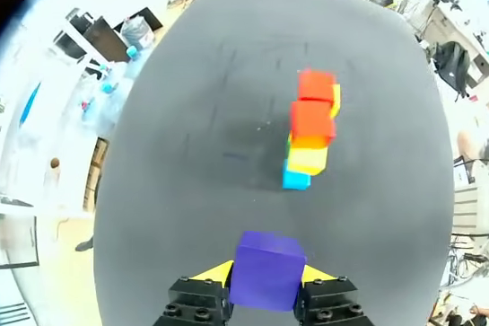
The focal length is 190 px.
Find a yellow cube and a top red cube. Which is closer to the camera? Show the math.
Yellow cube: at (309, 161), depth ~ 15.7 cm
Top red cube: at (314, 83), depth ~ 13.3 cm
Compare the depths: 13.3 < 15.7
Closer: top red cube
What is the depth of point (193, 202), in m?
0.25
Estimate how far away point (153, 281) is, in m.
0.24
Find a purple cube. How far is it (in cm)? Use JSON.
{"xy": [268, 259], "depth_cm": 7.5}
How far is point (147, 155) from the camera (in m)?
0.26
